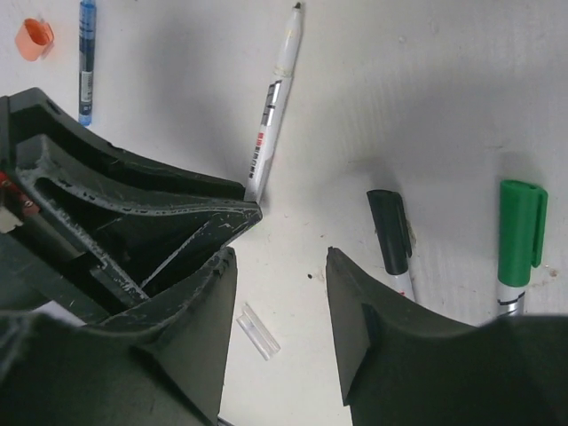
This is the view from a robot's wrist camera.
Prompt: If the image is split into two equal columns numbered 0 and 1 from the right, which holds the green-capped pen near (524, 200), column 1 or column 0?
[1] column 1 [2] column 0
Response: 2

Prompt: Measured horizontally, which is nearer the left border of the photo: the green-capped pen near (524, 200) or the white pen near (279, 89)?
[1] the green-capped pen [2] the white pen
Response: 2

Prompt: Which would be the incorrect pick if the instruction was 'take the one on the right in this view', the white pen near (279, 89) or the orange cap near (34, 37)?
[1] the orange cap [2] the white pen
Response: 1

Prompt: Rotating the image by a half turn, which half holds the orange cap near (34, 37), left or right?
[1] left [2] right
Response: 2

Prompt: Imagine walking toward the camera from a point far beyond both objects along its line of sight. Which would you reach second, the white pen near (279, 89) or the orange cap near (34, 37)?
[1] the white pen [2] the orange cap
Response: 1

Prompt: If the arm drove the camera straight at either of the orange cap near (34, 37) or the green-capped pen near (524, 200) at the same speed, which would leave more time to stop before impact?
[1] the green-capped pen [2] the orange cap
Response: 2

